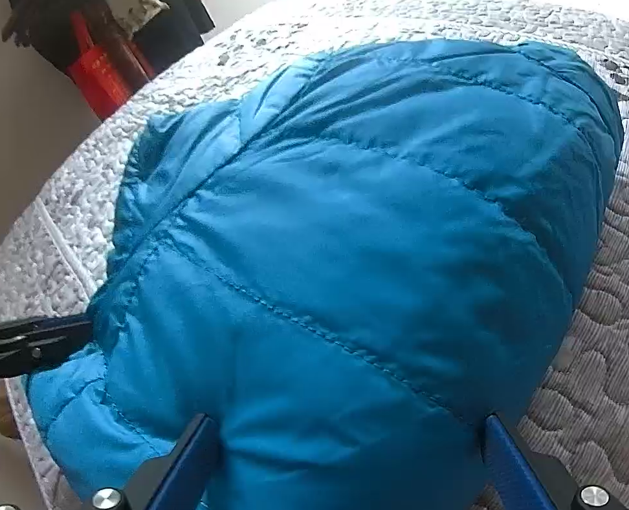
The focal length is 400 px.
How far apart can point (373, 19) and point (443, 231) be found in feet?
1.60

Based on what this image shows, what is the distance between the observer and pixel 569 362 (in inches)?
6.36

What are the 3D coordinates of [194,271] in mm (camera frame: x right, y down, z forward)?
(-47, 6, 151)

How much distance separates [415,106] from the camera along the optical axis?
6.30 inches

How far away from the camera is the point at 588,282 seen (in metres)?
0.18

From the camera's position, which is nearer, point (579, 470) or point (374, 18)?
point (579, 470)

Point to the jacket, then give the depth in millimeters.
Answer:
(362,257), 129 millimeters

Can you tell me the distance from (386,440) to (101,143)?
0.63 metres

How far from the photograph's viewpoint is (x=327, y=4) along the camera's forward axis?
58.9 centimetres

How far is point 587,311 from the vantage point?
0.565ft

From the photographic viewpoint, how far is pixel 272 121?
0.18 meters

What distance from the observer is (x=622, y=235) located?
7.33 inches

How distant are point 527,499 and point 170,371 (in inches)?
4.90

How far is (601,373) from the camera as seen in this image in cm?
15.0

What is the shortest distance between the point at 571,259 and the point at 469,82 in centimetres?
9.4

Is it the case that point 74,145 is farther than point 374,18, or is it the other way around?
point 74,145

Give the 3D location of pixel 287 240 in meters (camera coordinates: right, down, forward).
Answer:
(-0.010, -0.005, 0.141)

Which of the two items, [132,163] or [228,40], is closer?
[132,163]
